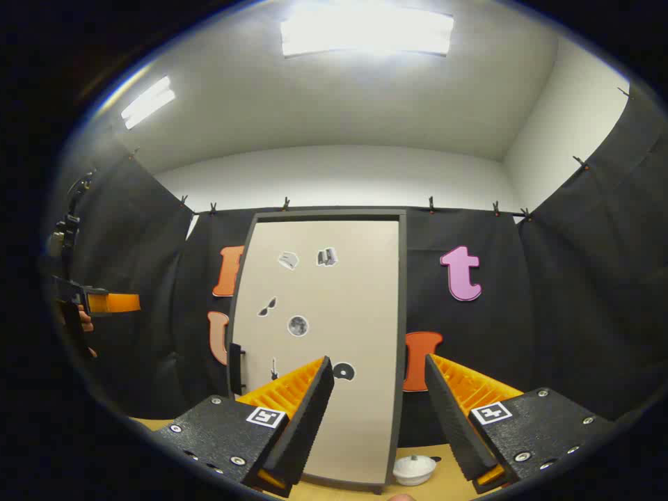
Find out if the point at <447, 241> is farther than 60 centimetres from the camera Yep
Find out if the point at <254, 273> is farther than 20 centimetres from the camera Yep
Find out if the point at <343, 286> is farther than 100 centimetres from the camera Nope
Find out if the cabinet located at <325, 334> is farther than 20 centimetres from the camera Yep
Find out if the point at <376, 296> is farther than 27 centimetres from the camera Yep
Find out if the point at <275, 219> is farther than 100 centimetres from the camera Nope
